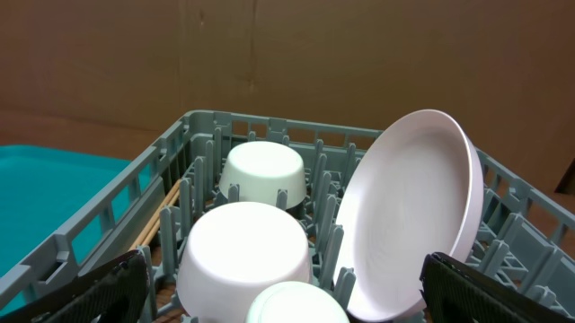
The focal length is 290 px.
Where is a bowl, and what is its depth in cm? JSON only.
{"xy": [264, 164], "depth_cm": 35.8}
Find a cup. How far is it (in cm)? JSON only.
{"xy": [246, 254], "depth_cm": 22.1}
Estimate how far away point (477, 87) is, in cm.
52.8
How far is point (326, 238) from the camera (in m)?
0.33
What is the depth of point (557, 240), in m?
0.32
